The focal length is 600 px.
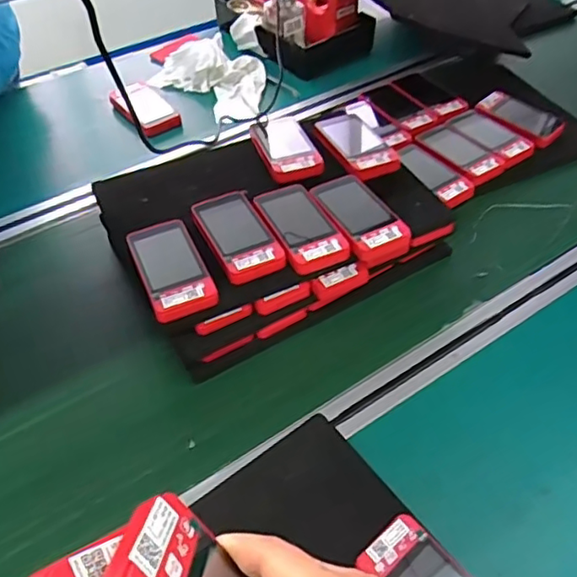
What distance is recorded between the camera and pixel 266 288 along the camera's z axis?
0.602 meters

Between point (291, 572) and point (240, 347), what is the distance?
38.9cm

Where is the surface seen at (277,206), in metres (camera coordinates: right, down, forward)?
(-0.016, -0.116, 0.845)

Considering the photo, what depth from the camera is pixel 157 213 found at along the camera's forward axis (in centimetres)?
68.9

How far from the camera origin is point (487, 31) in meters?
0.989

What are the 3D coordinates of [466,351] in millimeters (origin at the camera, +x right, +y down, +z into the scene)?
(189, 67, 637)

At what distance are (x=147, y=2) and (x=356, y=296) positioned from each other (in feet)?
2.848

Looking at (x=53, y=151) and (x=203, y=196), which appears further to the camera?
(x=53, y=151)

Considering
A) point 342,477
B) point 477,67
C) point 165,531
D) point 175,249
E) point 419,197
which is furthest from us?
point 477,67

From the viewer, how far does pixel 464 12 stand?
101.8 centimetres

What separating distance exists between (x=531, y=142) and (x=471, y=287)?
246 mm

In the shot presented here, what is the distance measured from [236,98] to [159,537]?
0.786 metres

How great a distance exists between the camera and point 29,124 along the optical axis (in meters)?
0.893

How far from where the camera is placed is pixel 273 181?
2.315ft

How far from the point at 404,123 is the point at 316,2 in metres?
0.287

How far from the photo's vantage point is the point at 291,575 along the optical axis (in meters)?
0.239

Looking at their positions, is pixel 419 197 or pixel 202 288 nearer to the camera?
pixel 202 288

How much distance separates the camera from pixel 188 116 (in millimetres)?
933

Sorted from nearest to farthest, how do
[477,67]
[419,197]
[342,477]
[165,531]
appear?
[165,531], [342,477], [419,197], [477,67]

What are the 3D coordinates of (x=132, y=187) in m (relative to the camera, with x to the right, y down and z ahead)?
(-0.179, -0.116, 0.690)

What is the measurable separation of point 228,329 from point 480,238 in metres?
0.334

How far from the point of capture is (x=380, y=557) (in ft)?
1.543

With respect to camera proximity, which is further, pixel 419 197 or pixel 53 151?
pixel 53 151
